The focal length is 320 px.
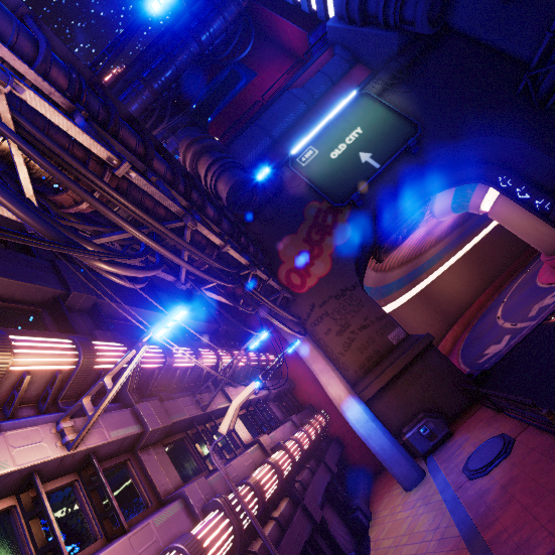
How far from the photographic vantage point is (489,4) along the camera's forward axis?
20.8m

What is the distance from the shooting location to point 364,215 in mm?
21480

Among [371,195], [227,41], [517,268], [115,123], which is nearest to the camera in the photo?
[115,123]

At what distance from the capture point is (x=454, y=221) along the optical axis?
170ft

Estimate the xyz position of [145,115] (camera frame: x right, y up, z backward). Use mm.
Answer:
(-16521, 20278, -39813)

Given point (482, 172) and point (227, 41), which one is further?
point (227, 41)

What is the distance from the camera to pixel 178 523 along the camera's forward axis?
257 inches

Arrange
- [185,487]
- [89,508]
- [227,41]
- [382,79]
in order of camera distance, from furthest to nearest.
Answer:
1. [227,41]
2. [382,79]
3. [185,487]
4. [89,508]

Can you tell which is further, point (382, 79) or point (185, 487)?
point (382, 79)

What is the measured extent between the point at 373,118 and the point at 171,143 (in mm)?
28026

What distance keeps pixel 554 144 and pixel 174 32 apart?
39907 millimetres

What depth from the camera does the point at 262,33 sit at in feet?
137

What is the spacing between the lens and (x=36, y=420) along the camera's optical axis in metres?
6.07

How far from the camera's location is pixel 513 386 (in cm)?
1545

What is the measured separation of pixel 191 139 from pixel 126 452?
21.3 m

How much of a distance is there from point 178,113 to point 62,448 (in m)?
47.2

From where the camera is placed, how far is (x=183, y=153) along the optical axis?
23.5 metres

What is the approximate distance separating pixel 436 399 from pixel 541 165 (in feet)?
51.5

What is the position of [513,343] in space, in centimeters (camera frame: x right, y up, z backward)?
(1510, -425, -2095)

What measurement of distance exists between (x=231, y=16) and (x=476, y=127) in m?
33.4

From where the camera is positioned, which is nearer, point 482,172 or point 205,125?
point 482,172

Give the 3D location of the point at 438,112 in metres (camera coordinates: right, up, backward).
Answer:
(10.85, 11.15, -21.77)

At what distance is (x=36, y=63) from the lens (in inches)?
257
